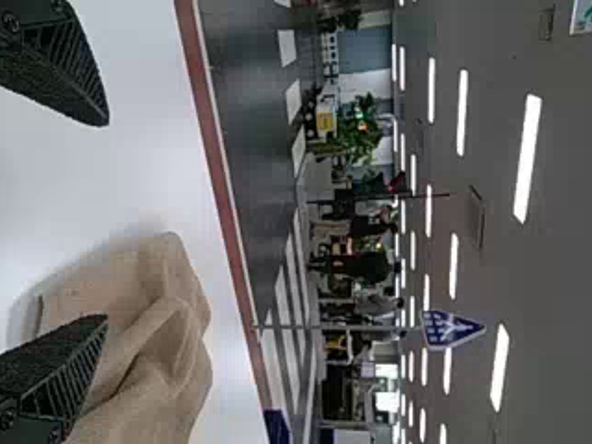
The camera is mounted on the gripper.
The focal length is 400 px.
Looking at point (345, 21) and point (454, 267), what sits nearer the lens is point (454, 267).
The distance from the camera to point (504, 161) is 15.6 ft.
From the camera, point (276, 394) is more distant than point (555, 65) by 5.0 ft.
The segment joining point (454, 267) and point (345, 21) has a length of 22.0 ft.
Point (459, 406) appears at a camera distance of 21.1 ft.
